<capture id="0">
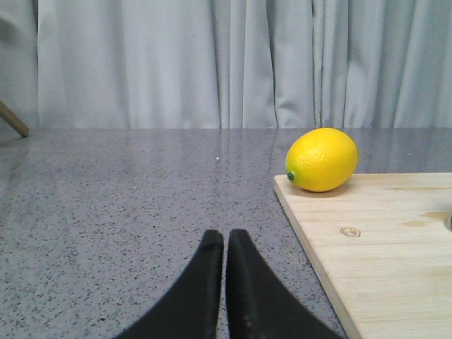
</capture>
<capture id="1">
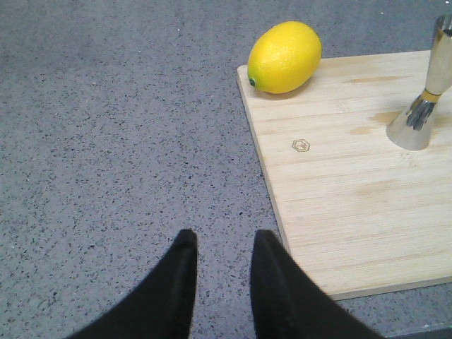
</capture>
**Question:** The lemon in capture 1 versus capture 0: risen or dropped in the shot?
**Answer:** Risen.

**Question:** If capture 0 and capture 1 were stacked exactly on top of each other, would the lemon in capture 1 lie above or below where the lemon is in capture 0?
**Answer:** Above.

